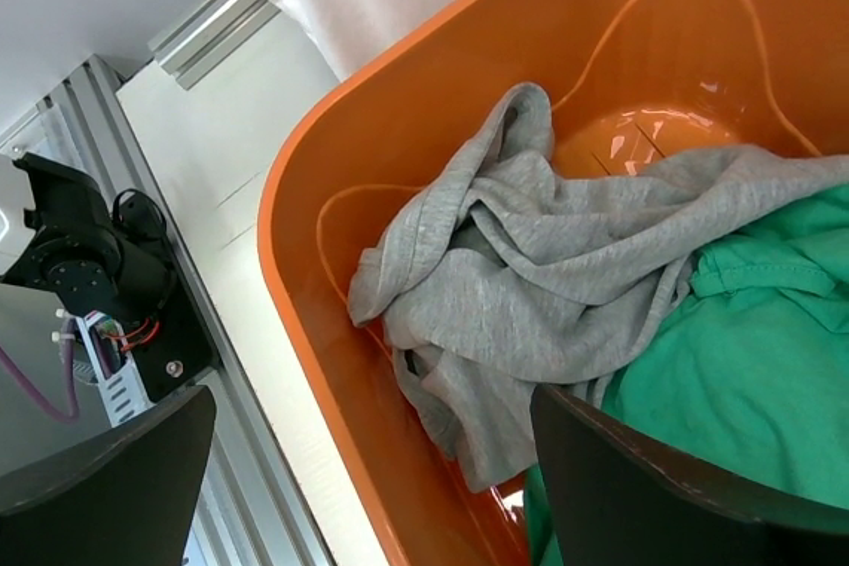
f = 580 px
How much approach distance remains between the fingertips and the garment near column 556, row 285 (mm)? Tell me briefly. About 96 millimetres.
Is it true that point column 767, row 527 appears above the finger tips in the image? No.
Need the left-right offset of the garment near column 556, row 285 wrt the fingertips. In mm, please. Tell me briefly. Approximately 81 millimetres right.
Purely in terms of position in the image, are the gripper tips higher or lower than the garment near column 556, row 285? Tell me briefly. In the image, the gripper tips appear lower than the garment near column 556, row 285.
